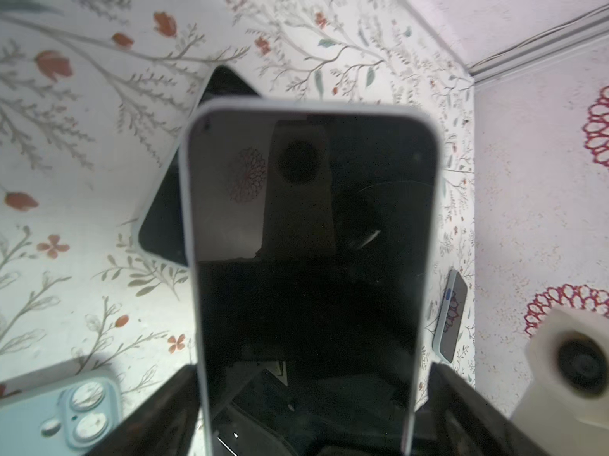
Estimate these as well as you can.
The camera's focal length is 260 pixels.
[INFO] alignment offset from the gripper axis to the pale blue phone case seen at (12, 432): 6.1 inches to the left; 2.3 inches down
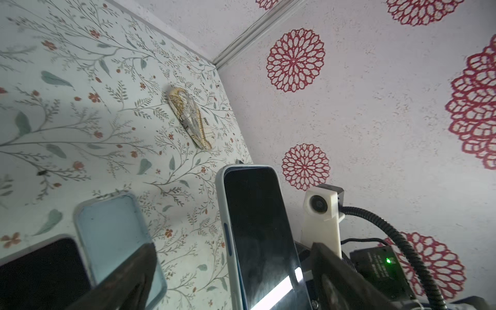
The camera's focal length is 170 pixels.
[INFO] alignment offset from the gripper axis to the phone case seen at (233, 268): 0.1 inches to the left; 1.4 inches down
